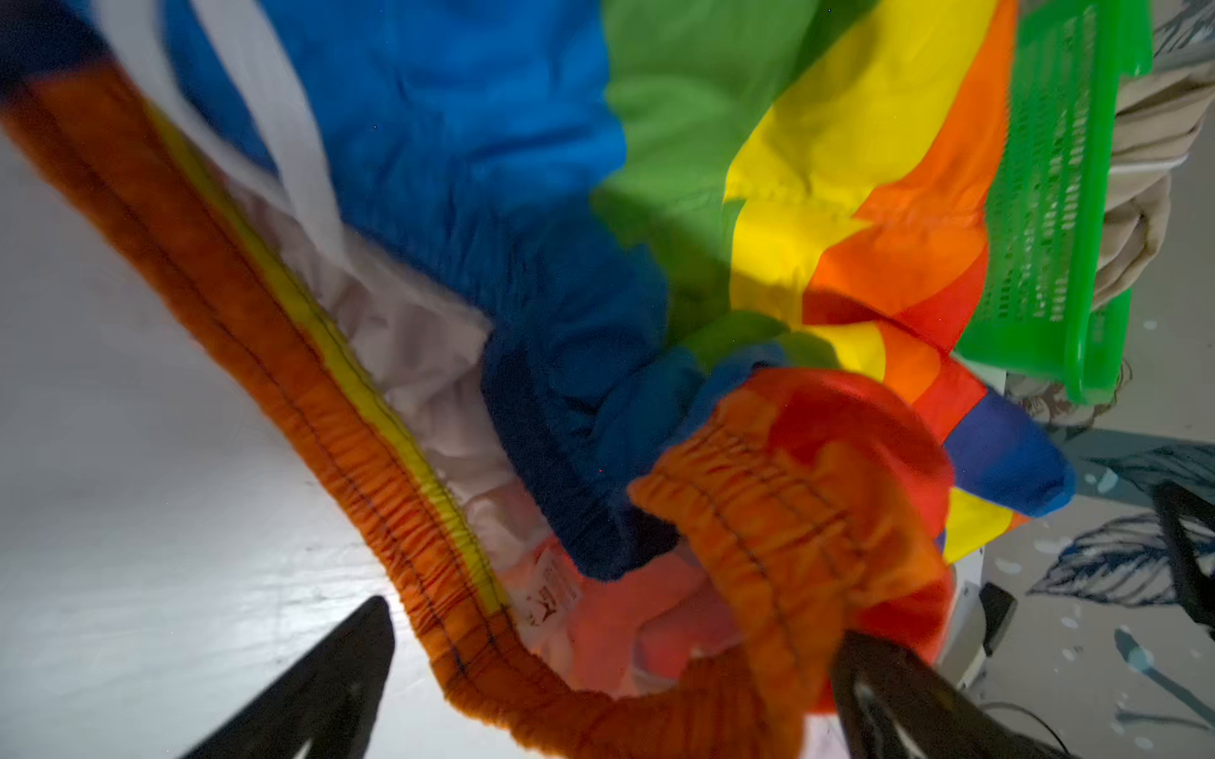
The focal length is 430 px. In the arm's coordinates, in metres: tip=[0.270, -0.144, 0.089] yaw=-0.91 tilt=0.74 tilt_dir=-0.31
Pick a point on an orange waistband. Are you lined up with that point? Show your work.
Orange waistband: at (407, 500)
Spot straight below the gripper: (474, 507)
Error right in the picture ≈ -0.022 m
Error up in the picture ≈ 0.007 m
Picture right, in the arm's axes = (cos(yaw), sin(yaw)) = (cos(-0.91), sin(-0.91)) = (0.614, -0.790)
Picture up, in the arm's axes = (-sin(yaw), cos(yaw)) = (0.790, 0.614)
Move = error right × picture right + error up × picture up = -0.022 × (0.614, -0.790) + 0.007 × (0.790, 0.614) = (-0.008, 0.022) m
New position = tip + move = (0.270, -0.144) + (-0.008, 0.022) = (0.262, -0.122) m
Distance to move = √((-0.008)² + 0.022²) = 0.023 m
Lined up (within 0.02 m)? 0.023 ≥ 0.02, so no
